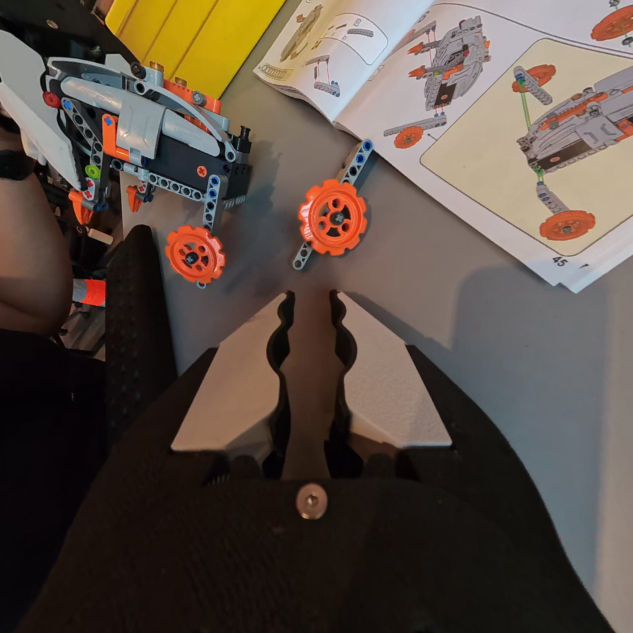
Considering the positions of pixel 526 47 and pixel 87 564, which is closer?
pixel 87 564

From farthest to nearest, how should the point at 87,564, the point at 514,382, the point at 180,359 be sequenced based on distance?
the point at 180,359, the point at 514,382, the point at 87,564

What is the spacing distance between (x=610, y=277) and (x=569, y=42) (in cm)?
11.1

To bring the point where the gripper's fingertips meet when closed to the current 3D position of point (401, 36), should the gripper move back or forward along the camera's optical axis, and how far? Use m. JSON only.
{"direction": "forward", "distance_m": 0.024}

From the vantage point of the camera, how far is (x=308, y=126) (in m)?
0.216

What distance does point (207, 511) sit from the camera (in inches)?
1.92

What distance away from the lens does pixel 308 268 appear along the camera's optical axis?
0.178 m

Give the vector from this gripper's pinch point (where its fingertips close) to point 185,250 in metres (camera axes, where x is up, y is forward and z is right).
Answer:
(0.031, 0.025, -0.086)

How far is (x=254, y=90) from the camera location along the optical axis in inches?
11.27

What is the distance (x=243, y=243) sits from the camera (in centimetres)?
22.8

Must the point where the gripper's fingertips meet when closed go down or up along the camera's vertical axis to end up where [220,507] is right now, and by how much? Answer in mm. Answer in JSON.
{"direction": "down", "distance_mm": 49}

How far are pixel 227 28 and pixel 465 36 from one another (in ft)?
0.926

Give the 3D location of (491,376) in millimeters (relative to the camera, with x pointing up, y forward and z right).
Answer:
(-24, 106, 70)

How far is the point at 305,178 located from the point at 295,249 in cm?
5.9

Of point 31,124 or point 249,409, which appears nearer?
point 249,409

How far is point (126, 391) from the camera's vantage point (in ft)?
0.776

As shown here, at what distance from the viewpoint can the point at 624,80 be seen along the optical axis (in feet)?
0.342

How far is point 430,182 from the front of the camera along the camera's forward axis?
140mm

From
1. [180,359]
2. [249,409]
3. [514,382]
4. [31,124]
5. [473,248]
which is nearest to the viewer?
[249,409]

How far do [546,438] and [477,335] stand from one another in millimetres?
42

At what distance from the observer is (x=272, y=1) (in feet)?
0.952

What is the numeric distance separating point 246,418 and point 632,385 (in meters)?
0.121

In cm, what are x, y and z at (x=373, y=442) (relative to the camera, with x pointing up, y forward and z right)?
(-3.2, 6.7, 1.4)

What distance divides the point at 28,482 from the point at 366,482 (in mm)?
300

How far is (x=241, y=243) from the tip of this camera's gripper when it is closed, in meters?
0.111

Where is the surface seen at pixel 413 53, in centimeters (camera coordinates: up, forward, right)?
(15.6, 15.8, 5.8)
